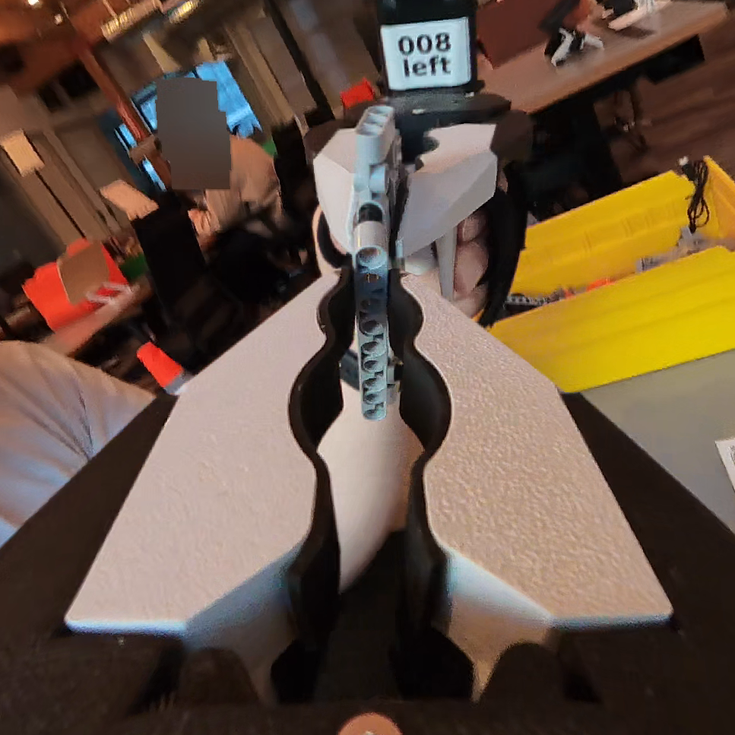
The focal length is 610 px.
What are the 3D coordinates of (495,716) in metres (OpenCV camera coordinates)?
(0.011, 0.030, 0.055)

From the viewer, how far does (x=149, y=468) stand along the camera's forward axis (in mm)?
84

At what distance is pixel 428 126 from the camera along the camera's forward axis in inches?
9.76

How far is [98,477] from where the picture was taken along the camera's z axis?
8.3 cm

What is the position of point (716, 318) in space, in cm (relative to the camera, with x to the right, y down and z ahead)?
(28.9, -4.2, 49.7)

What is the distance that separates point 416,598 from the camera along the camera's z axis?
1.455ft

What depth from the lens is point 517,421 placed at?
9.0 centimetres

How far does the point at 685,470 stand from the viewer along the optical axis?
439 mm

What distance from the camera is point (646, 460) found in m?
0.08

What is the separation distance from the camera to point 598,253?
68.1 cm

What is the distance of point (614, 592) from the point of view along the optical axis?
0.223ft
